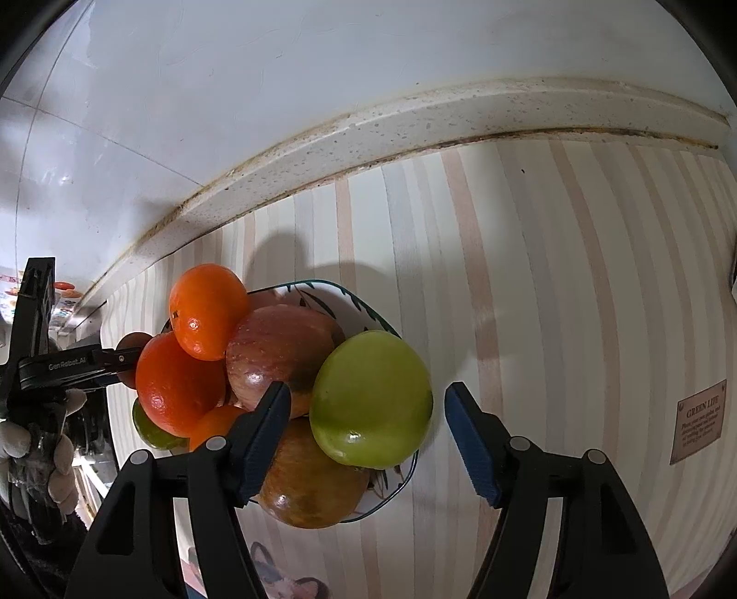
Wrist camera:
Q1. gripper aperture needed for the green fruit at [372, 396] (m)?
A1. 0.049 metres

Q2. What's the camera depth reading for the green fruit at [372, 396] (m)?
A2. 0.101 metres

